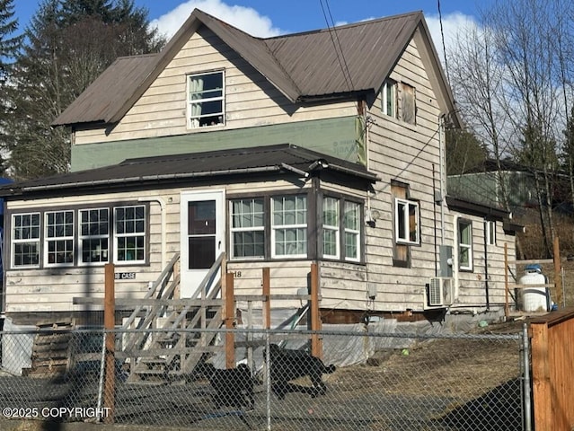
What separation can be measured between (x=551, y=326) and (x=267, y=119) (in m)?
12.4

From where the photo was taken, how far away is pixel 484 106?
4153 centimetres

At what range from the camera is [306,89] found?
20579mm

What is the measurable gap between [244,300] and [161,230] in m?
3.27

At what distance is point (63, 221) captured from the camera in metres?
20.7

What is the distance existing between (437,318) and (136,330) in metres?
13.2

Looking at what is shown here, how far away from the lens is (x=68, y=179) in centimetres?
2061

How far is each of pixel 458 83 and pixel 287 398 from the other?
99.5ft

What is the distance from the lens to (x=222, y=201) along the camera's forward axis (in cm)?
1883

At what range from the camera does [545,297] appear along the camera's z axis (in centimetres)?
2560

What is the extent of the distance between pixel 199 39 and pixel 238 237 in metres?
5.83

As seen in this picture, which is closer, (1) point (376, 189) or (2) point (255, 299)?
(2) point (255, 299)

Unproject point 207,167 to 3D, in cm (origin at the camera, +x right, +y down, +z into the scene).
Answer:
(-167, -102, 1885)

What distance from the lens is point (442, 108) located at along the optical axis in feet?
79.7

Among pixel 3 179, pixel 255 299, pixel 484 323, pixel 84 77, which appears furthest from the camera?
pixel 84 77

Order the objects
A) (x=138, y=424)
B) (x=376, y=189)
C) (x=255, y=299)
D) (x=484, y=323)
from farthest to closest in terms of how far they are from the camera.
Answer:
(x=484, y=323)
(x=376, y=189)
(x=255, y=299)
(x=138, y=424)

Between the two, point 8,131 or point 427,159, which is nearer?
point 427,159

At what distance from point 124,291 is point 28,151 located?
2428 centimetres

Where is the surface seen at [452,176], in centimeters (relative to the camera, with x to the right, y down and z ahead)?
(831, -197, 4487)

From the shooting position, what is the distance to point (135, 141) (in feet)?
74.0

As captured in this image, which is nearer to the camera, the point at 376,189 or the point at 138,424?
the point at 138,424

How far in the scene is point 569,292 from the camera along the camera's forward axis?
32.0 m

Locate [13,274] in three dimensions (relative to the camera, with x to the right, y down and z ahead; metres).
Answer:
(-6.50, 1.40, 21.22)
